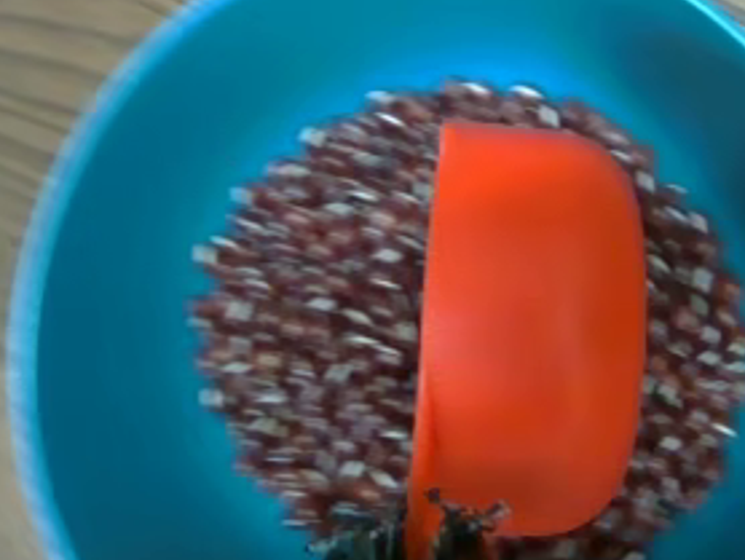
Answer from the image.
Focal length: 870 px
### Give me a length estimate for the scoop.
About 5 centimeters

### How far is the scoop from where the picture was taken?
About 11 centimeters

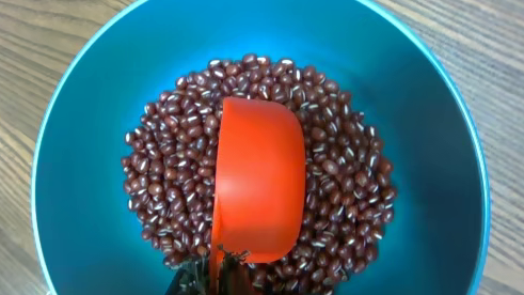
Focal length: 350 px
### How far is the blue bowl from where the picture was taken?
About 14 centimeters

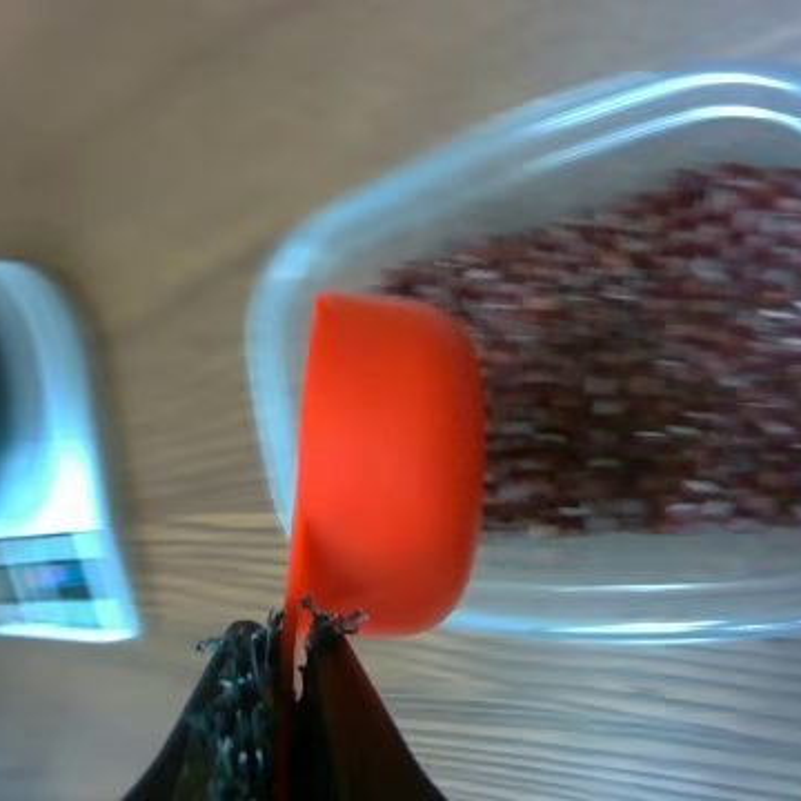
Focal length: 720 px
### How far is the scoop from where the picture was taken?
About 12 centimeters

